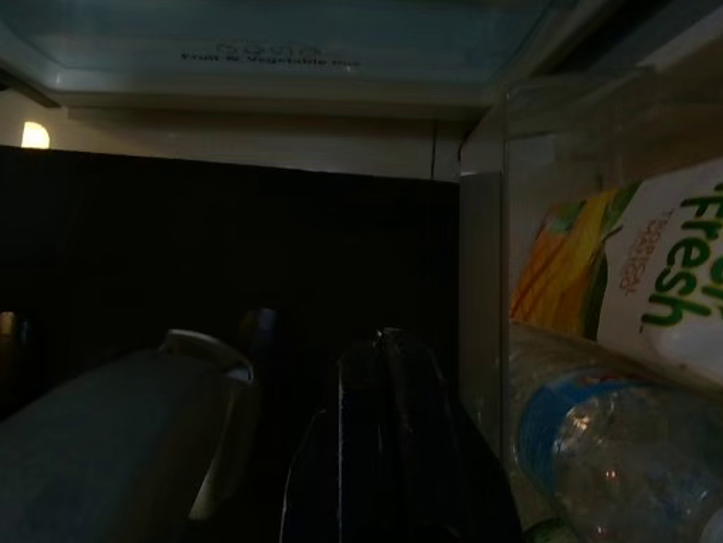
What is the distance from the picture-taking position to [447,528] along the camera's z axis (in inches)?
2.58

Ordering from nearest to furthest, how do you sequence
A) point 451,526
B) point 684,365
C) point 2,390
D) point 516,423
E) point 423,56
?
1. point 451,526
2. point 684,365
3. point 516,423
4. point 423,56
5. point 2,390

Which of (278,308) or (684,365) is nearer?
(684,365)

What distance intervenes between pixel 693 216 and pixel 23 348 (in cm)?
71.2

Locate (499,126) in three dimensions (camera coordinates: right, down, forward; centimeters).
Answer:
(6.6, -7.0, 27.9)

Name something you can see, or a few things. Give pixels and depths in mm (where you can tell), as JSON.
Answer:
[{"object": "white-and-green pack", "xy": [696, 280], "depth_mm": 192}, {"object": "clear bottle", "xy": [611, 450]}]

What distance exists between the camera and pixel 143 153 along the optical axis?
0.692 meters

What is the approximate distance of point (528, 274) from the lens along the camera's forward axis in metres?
0.327

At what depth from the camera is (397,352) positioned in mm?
91

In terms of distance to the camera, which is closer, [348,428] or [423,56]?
[348,428]

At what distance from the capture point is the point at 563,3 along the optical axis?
41.5 cm

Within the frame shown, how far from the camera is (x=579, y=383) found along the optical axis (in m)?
0.235

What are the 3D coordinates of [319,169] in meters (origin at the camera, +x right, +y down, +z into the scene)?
(-0.052, -0.125, 0.699)

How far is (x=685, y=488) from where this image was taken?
0.181 meters

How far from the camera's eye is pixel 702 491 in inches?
6.96

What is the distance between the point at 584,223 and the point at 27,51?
552 millimetres

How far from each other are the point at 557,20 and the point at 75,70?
49.4cm

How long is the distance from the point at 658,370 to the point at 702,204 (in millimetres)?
59
